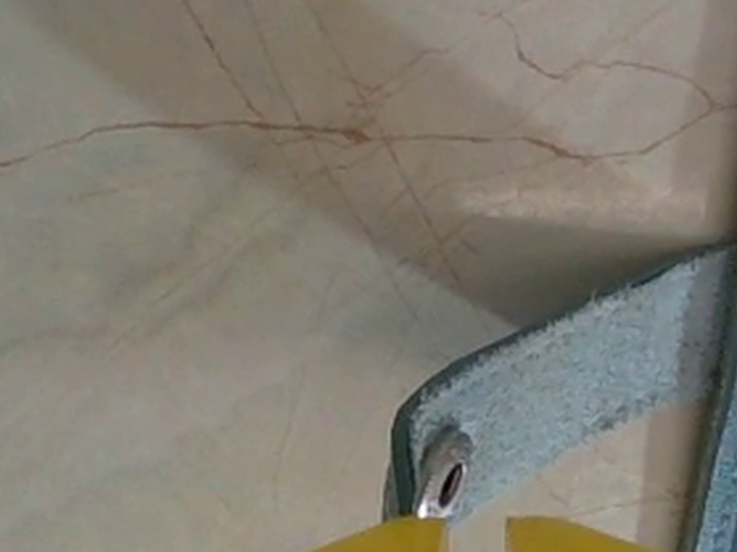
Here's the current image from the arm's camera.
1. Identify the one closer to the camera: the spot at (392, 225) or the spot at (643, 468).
That would be the spot at (392, 225).
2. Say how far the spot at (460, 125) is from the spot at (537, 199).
It's about 13 millimetres.
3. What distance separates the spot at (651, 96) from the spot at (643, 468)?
Around 52 millimetres, point to point.
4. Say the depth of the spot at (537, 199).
The depth is 114 millimetres.
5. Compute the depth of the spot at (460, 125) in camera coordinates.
The spot at (460, 125) sits about 109 millimetres away.
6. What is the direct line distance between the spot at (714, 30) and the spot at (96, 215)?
Estimated: 68 millimetres.
